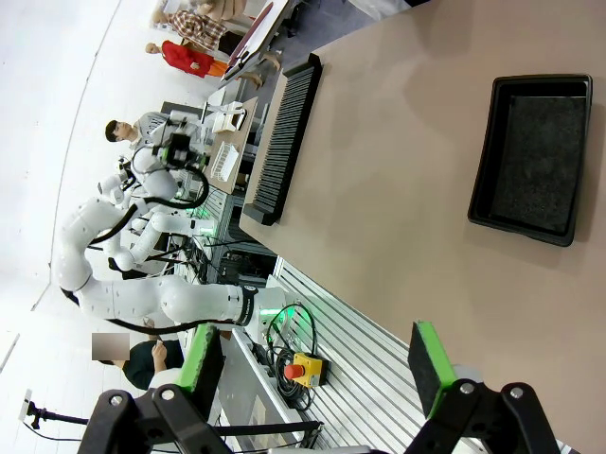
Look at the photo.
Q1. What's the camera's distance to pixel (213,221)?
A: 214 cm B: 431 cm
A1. A

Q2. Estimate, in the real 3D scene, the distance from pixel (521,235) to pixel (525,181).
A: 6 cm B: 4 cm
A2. A

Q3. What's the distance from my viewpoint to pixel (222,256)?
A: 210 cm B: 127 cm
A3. A

